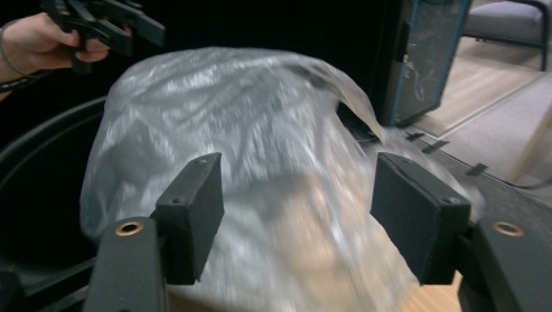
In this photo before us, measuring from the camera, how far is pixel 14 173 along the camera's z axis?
0.233 meters

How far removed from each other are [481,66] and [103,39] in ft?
10.328

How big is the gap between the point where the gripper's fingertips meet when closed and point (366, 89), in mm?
1532

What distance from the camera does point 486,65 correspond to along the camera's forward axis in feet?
8.481

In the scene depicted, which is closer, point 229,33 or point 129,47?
point 129,47

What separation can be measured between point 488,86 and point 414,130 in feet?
3.281

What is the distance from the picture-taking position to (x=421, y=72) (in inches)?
65.21

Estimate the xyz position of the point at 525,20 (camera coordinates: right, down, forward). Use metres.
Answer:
(2.076, -1.128, 2.341)

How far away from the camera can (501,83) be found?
229.1 cm

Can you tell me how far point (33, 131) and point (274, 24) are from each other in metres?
1.344

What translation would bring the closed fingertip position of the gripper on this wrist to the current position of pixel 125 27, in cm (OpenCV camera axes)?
(-20.2, -17.2, 25.1)

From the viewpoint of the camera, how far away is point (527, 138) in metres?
1.700

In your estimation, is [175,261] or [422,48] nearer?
[175,261]

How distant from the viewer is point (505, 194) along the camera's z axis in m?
1.360

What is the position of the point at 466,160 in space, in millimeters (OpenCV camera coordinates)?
(1075, 27, 1578)

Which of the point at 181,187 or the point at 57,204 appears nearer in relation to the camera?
the point at 181,187

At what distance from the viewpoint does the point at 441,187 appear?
8.0 centimetres

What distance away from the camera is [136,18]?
13.82 inches

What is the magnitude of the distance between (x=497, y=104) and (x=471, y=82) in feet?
1.243

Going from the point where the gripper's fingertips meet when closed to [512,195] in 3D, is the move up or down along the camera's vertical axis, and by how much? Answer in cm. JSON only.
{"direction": "down", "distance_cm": 18.6}

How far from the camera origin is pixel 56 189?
0.895ft

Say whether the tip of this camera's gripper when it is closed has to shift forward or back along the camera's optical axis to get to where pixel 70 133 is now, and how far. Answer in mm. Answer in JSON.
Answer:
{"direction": "forward", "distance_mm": 166}

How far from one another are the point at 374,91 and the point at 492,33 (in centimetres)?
185.7

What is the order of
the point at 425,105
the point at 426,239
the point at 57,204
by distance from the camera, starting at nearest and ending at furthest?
the point at 426,239, the point at 57,204, the point at 425,105

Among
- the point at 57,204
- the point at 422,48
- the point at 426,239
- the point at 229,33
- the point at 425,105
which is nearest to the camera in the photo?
the point at 426,239

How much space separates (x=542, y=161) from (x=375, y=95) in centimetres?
94.1

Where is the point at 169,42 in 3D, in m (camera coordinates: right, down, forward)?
(-0.439, -0.474, 1.175)
